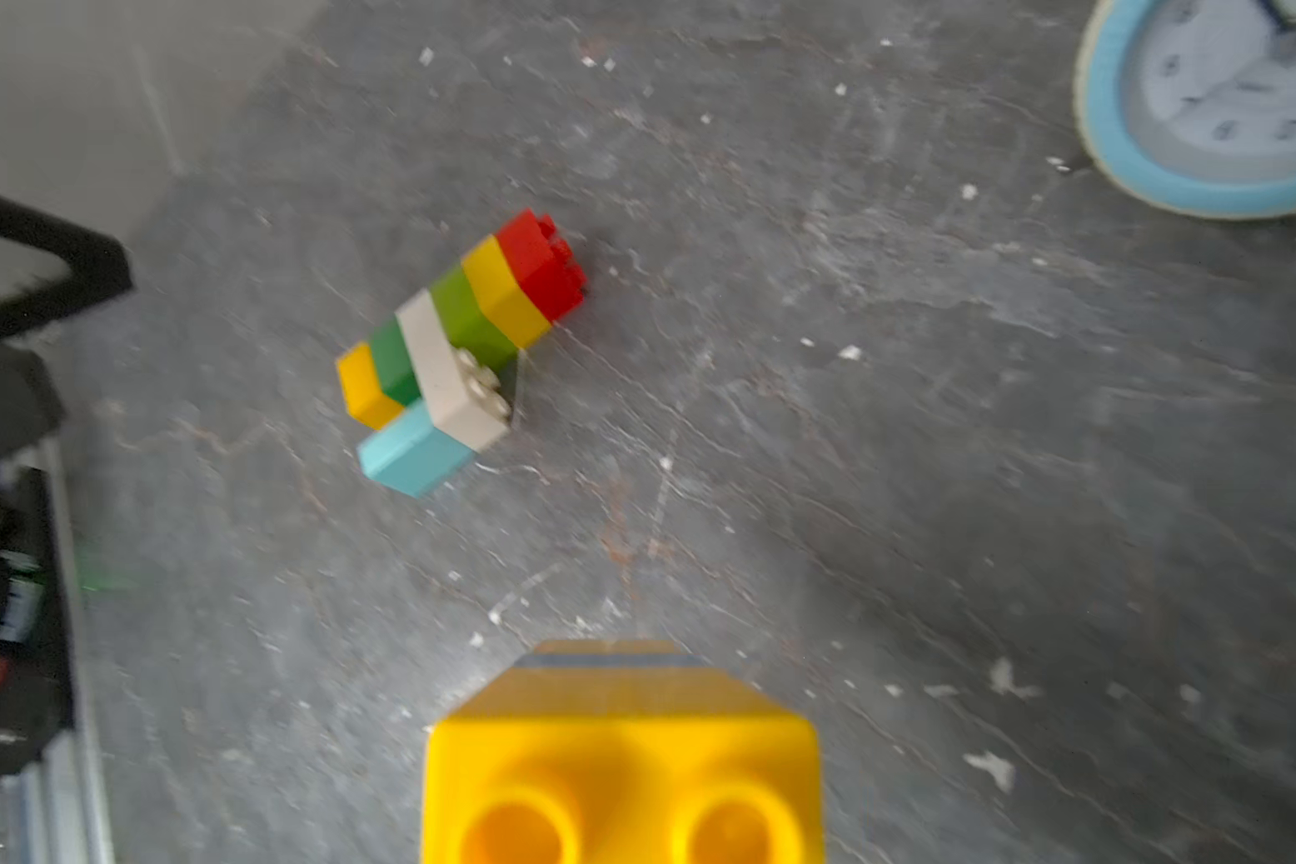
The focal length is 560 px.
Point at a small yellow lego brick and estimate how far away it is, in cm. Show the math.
Position in the image: (622, 789)
Endpoints: (423, 800), (820, 794)
Apparent size = √((820 - 423)² + (800 - 794)²) = 397 px
True size ≈ 3.9 cm
Distance = focal length × true size / apparent size = 560 × 3.9 / 397 = 5.5 cm
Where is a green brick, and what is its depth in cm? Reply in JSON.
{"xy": [472, 331], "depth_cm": 24.2}
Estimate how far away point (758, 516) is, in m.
0.204
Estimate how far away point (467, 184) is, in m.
0.303
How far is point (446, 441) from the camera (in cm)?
24.4
